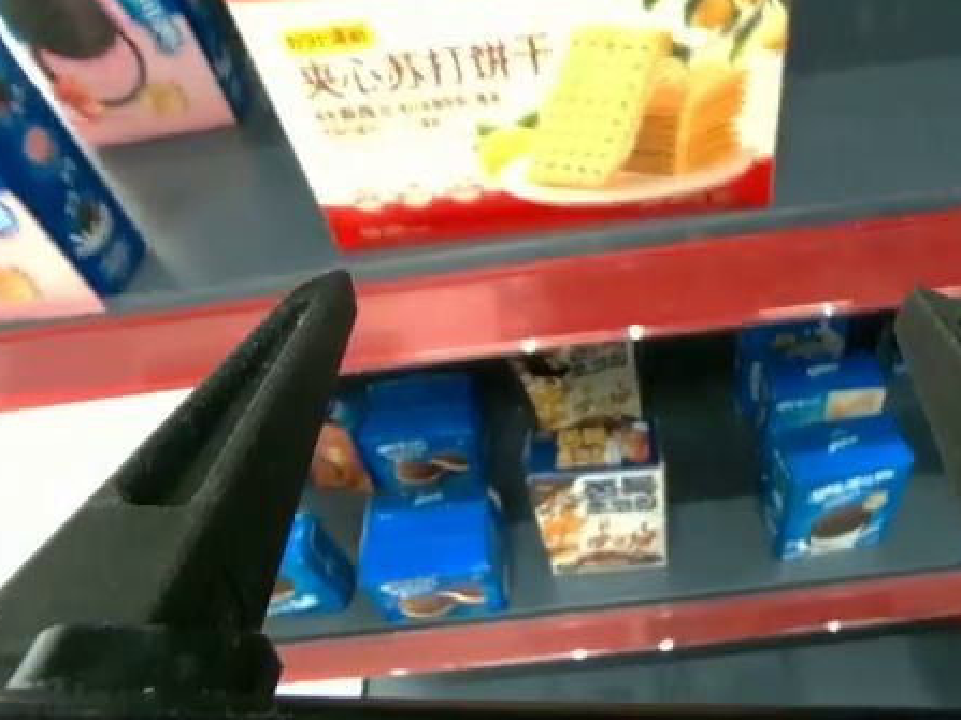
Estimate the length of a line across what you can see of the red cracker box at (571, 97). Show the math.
Actual span ≈ 19.4 cm
Opposite edges: (271, 97), (779, 97)
Span in pixels = 779 - 271 = 508 px
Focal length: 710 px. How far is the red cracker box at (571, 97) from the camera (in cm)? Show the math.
Distance from the camera = focal length · actual span / span in pixels = 710 · 19.4 / 508 = 27.1 cm
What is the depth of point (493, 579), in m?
0.589
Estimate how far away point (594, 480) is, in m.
0.533
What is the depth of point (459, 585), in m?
0.591
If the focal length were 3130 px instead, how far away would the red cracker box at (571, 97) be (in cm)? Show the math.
Distance from the camera = focal length · actual span / span in pixels = 3130 · 19.4 / 508 = 119.5 cm
